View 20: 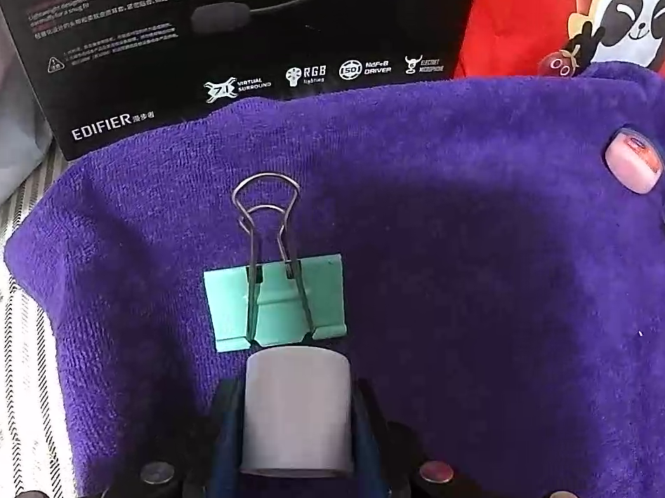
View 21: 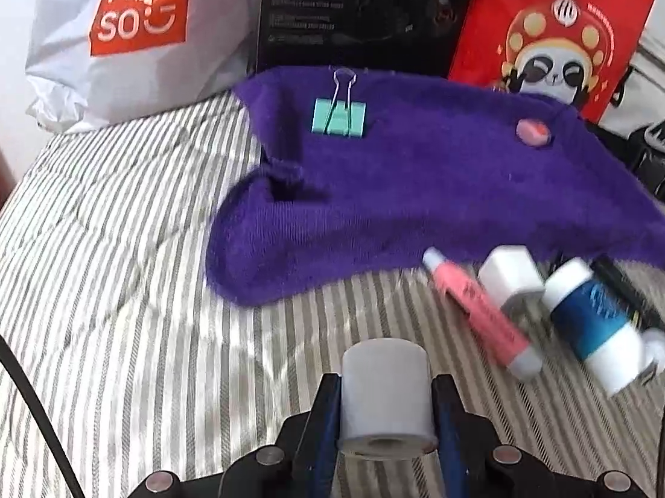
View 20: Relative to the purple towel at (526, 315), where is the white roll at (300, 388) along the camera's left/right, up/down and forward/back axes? left 83 millimetres; down 13 millimetres; back 39 millimetres
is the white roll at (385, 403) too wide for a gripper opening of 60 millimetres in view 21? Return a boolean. false
